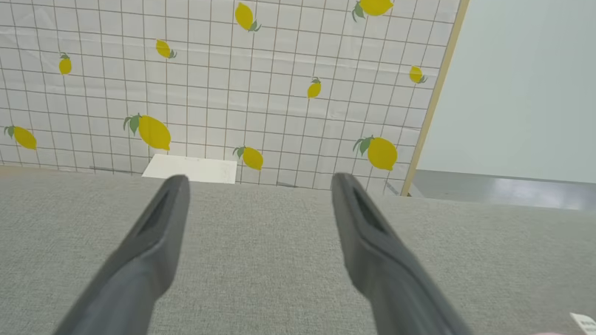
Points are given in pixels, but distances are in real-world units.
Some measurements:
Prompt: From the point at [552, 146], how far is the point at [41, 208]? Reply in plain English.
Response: Going straight from the point at [552, 146] to the point at [41, 208] covers 1350 mm.

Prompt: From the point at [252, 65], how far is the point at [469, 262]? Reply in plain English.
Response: Going straight from the point at [252, 65] to the point at [469, 262] covers 628 mm.

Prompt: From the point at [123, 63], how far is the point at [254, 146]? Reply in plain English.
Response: Going straight from the point at [123, 63] to the point at [254, 146] covers 368 mm.

